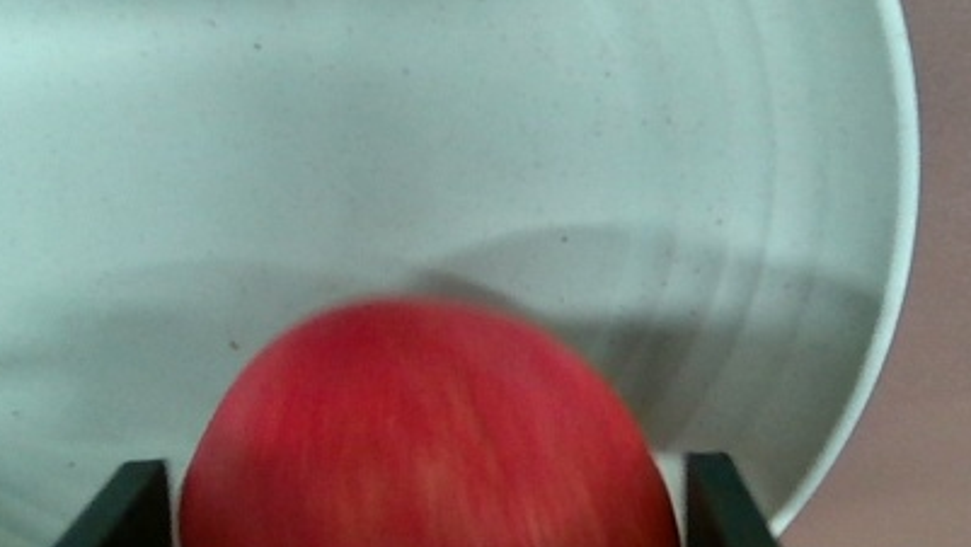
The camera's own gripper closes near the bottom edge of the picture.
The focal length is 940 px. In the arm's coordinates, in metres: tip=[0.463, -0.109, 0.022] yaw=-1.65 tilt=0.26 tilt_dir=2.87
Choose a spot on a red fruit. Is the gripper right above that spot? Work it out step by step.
Red fruit: at (429, 540)
Going straight down, the gripper lands at: (438, 478)
Error right in the image ≈ 0.005 m
Error up in the image ≈ 0.037 m (measured parallel to the ground, though from here the point appears below the landing spot)
Image right, in the arm's axes = (cos(yaw), sin(yaw)) = (cos(-1.65), sin(-1.65)) = (-0.079, -0.997)
Image up, in the arm's axes = (-sin(yaw), cos(yaw)) = (0.997, -0.079)
Move = error right × image right + error up × image up = 0.005 × (-0.079, -0.997) + 0.037 × (0.997, -0.079) = (0.036, -0.008) m
New position = tip + move = (0.463, -0.109) + (0.036, -0.008) = (0.499, -0.117) m
Length of the move = √(0.036² + (-0.008)²) = 0.037 m
Lined up (within 0.02 m)? 0.037 ≥ 0.02, so no
